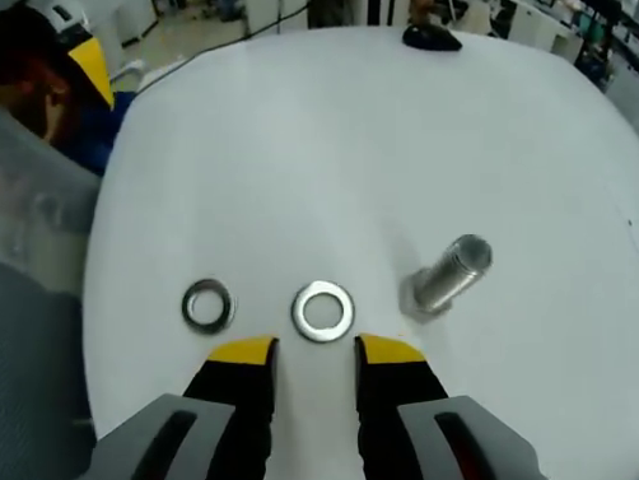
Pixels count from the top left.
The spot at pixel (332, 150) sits 20.9 centimeters from the camera.
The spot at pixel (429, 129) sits 22.2 centimeters from the camera.
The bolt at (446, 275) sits 10.6 centimeters from the camera.
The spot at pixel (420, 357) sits 8.6 centimeters from the camera.
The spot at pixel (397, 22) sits 147.1 centimeters from the camera.
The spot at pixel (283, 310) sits 15.2 centimeters from the camera.
